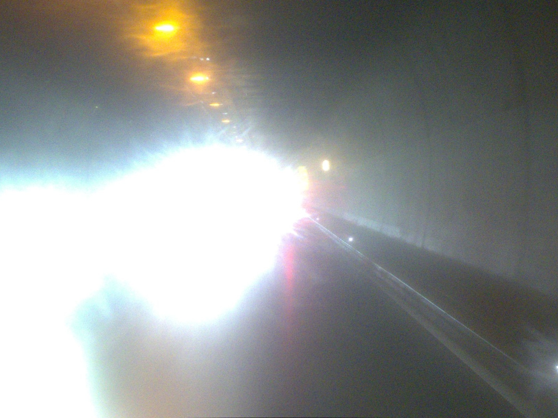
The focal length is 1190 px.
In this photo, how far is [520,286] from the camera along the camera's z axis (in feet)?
54.5

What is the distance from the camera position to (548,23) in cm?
1458

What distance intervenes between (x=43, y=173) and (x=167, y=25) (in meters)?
9.98

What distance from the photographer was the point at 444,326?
13.4 m

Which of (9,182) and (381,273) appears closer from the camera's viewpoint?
(9,182)

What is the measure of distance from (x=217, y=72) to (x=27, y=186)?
816 inches

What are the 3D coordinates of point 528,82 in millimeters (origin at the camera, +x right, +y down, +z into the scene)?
(3501, -1766, 16778)

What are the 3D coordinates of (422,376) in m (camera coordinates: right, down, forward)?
(1.22, 1.41, 10.11)

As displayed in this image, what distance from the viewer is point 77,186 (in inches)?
598

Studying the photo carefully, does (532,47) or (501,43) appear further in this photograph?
(501,43)

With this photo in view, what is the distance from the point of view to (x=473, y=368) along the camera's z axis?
10.5 meters

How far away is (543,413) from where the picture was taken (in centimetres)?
825

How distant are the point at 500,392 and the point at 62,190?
306 inches

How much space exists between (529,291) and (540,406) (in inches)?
288

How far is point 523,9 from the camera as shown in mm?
15766

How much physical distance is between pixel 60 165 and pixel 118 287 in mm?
1719

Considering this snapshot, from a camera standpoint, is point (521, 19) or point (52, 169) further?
point (521, 19)

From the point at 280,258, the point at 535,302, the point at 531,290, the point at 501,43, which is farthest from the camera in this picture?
the point at 280,258

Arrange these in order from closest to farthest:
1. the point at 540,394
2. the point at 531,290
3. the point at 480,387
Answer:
1. the point at 540,394
2. the point at 480,387
3. the point at 531,290

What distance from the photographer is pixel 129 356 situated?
10.7 metres

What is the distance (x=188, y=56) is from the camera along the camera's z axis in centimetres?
2997

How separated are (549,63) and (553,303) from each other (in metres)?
3.18

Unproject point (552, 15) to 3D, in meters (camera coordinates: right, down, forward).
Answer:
(3.29, -2.32, 14.36)
